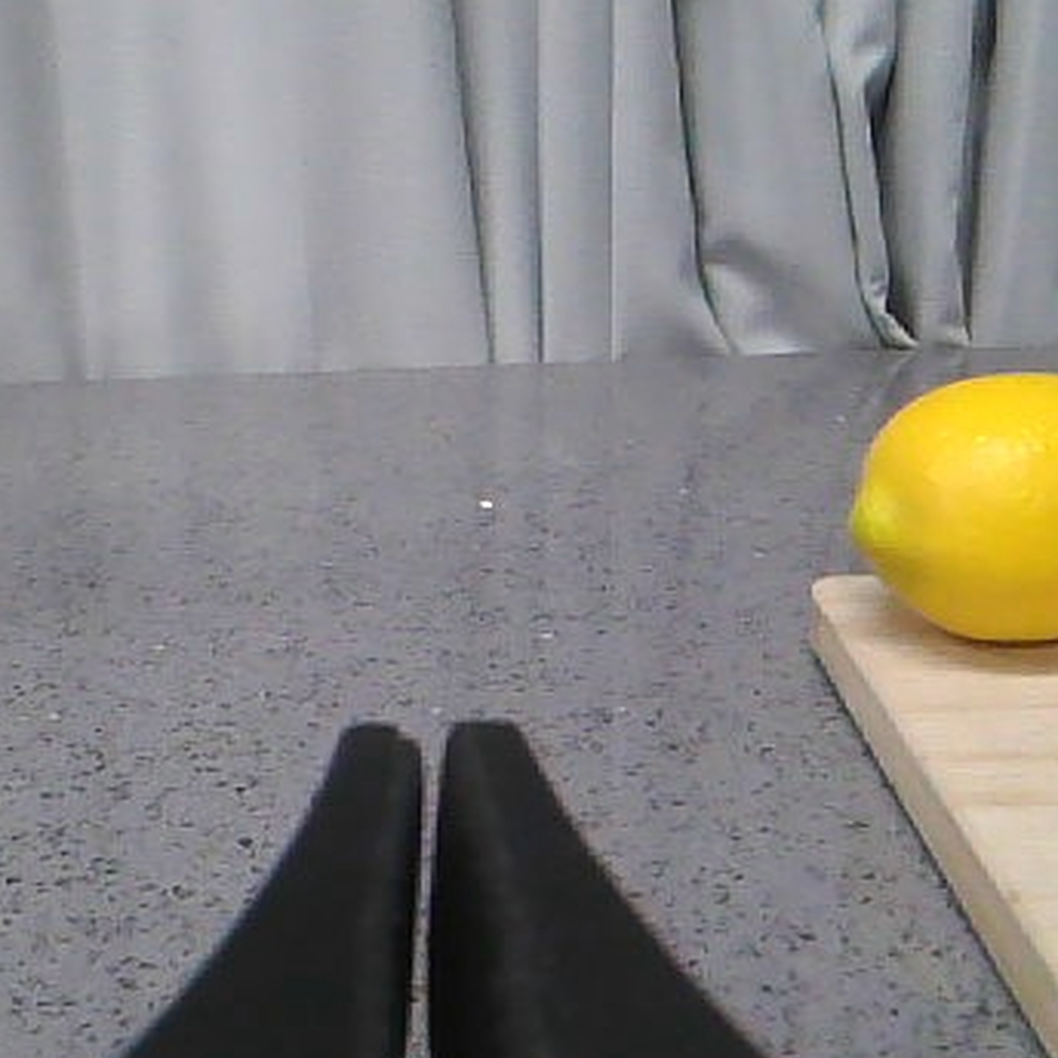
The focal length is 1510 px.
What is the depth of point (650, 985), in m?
0.079
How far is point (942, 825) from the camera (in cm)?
30.6
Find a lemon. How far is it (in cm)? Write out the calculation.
Pixel: (1028, 505)
Edge pixels: (1028, 373), (1028, 641)
Span in pixels = 641 - 373 = 268 px
True span ≈ 6.4 cm
Distance from the camera = focal length · true span / span in pixels = 1510 · 6.4 / 268 = 36.1 cm
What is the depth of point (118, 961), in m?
0.296
